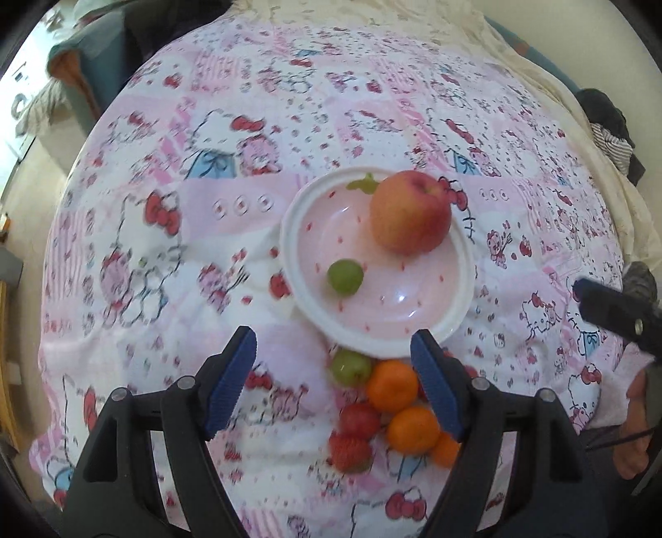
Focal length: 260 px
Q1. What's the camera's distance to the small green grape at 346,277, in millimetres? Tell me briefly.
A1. Depth: 212 mm.

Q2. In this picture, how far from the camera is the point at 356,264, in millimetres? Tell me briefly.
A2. That's 215 mm.

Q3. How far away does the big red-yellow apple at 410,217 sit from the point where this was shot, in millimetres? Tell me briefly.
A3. 206 mm from the camera.

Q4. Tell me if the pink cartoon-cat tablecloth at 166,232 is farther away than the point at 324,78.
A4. nope

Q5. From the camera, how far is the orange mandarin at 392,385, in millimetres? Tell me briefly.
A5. That's 175 mm.

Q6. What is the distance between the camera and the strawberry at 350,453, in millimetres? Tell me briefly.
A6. Its depth is about 146 mm.

